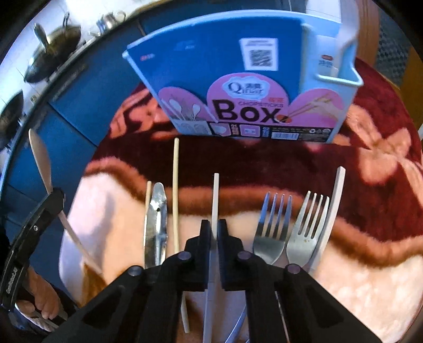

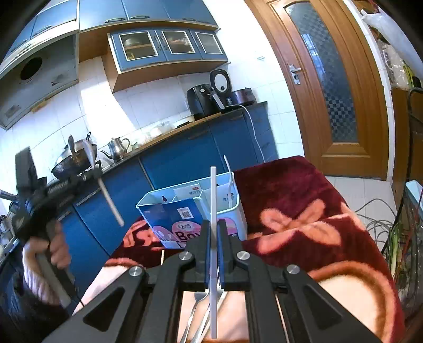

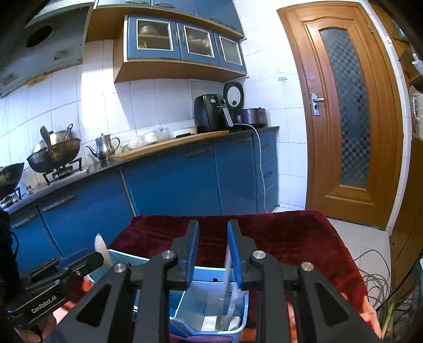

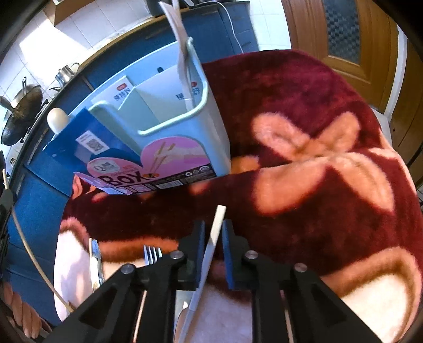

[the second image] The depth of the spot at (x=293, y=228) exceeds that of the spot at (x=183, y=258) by 7 inches.
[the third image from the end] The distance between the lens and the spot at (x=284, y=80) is 43 inches.
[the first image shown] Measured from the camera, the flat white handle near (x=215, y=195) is 5 inches away.
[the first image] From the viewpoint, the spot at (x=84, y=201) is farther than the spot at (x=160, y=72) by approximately 4 inches.
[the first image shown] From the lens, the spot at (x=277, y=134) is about 5 inches away.
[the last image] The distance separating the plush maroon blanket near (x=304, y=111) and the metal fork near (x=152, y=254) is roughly 9 inches.
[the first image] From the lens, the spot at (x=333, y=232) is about 4 inches away.
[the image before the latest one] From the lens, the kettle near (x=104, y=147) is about 31 inches away.
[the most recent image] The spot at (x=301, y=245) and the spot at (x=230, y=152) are 5 inches apart.
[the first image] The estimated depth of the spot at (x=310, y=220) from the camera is 4 inches.
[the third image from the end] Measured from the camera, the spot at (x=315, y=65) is 32 inches away.
